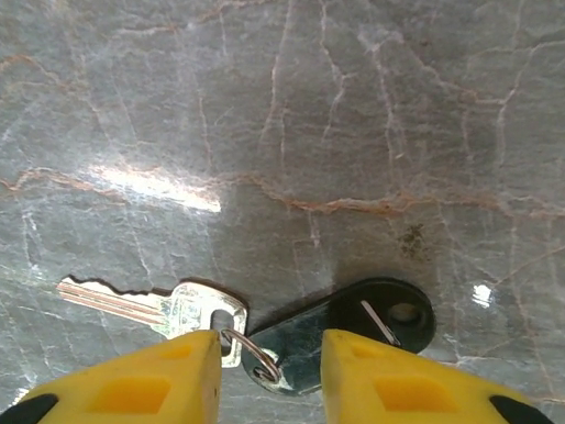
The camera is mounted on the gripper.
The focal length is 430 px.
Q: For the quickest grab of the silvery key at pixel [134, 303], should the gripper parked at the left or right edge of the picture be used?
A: left
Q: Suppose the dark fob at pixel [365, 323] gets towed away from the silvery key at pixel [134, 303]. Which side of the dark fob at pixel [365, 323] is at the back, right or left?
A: left
